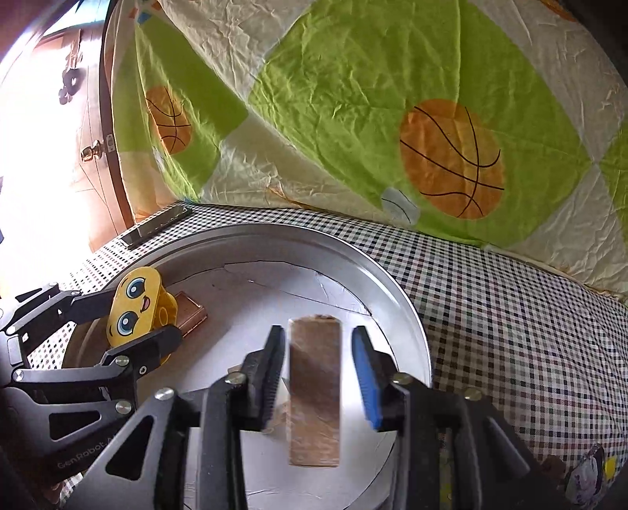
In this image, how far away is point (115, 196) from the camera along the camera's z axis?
1.671 feet

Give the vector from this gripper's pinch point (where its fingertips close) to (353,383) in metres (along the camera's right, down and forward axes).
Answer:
(0.026, 0.049, 0.038)

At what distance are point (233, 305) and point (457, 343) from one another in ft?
0.73

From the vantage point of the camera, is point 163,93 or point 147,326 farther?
point 163,93

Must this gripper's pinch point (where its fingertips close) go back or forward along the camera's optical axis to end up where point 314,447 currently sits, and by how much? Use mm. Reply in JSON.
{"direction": "back", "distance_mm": 44}

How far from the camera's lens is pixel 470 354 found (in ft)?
0.60

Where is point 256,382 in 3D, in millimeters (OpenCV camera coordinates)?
(-20, 38, 73)

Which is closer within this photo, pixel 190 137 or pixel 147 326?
pixel 147 326

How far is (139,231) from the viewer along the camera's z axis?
380 millimetres

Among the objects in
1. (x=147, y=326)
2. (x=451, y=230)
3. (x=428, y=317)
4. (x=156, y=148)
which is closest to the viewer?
(x=147, y=326)

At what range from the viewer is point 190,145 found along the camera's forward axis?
380 millimetres

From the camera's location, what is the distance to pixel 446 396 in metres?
0.06

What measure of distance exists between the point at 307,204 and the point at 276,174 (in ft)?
0.25

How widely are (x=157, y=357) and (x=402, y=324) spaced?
0.16 metres

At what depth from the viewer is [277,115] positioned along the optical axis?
1.008 ft

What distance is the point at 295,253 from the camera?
0.25 m

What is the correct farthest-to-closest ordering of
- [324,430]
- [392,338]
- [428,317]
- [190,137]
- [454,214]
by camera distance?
1. [190,137]
2. [454,214]
3. [428,317]
4. [392,338]
5. [324,430]

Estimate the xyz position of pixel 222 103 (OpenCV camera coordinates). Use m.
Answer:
(-0.164, -0.291, 0.323)

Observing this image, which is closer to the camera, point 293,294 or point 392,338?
point 392,338

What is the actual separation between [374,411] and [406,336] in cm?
10.1

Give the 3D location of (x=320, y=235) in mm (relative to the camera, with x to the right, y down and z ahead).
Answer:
(3, -32, 219)

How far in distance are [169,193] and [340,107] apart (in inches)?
18.17

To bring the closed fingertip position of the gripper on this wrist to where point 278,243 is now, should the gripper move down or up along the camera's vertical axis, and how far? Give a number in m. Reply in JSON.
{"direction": "up", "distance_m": 0.064}

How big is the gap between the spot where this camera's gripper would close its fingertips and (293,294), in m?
0.12

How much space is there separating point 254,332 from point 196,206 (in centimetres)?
39.3

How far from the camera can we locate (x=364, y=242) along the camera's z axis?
1.101 feet

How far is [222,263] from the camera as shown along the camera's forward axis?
0.26m
